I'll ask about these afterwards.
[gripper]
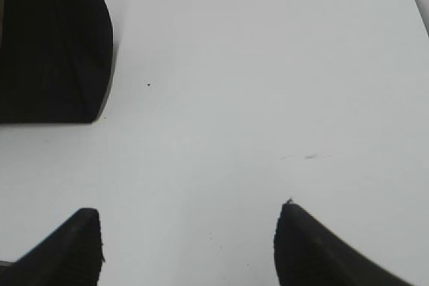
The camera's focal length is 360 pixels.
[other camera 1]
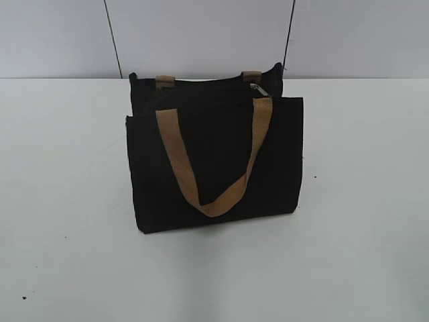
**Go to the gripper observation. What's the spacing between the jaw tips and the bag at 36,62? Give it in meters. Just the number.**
0.313

